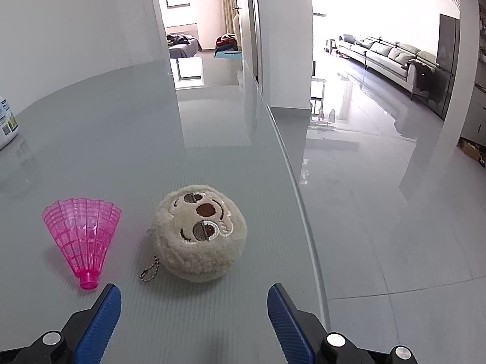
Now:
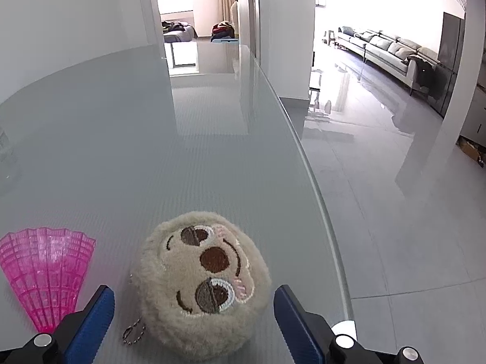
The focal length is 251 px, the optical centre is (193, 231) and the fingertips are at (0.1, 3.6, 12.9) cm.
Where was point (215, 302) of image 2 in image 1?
[205, 234]
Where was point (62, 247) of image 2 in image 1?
[97, 213]
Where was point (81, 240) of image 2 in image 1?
[111, 208]
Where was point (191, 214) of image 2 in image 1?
[191, 186]
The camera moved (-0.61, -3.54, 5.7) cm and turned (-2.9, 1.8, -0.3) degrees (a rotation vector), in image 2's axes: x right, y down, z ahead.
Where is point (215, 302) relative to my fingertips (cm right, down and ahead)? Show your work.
In image 1: (205, 234)
Lens distortion: small
Without the rotation = (205, 234) rotated by (2.9, -1.8, 0.3) degrees = (197, 221)
Parallax in y = 221 - 302 = -81 px
Pixels from centre = 221 - 231 = -10 px
Depth = (focal length · move down - pixels from centre · move ahead) / parallax = (251 · (-3.54) - (-10) · 5.7) / (-81) = (-888.54 - (-57)) / (-81) = -831.54 / (-81) = 10.3 cm
Right of the camera = (x - centre x) · depth / focal length = (215 - 193) · 10.3 / 251 = 0.9 cm
Down from the camera = (y - centre y) · depth / focal length = (302 - 231) · 10.3 / 251 = 2.9 cm
Offset = (right, down, depth) - fingertips = (0.9, 2.9, 10.3) - (0.1, 3.6, 12.9) = (0.8, -0.7, -2.6) cm
Between the fingers? maybe
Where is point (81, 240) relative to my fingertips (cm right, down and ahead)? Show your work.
In image 1: (111, 208)
Lens distortion: small
Without the rotation = (111, 208) rotated by (2.9, -1.8, 0.3) degrees = (102, 194)
Parallax in y = 194 - 240 = -46 px
Pixels from centre = 194 - 231 = -37 px
Depth = (focal length · move down - pixels from centre · move ahead) / parallax = (251 · (-3.54) - (-37) · 5.7) / (-46) = (-888.54 - (-210.9)) / (-46) = -677.64 / (-46) = 14.7 cm
Right of the camera ≈ -7.1 cm
Down from the camera ≈ 0.6 cm
Offset = (right, down, depth) - fingertips = (-7.1, 0.6, 14.7) - (0.1, 3.6, 12.9) = (-7.2, -3.0, 1.8) cm
Between the fingers? no
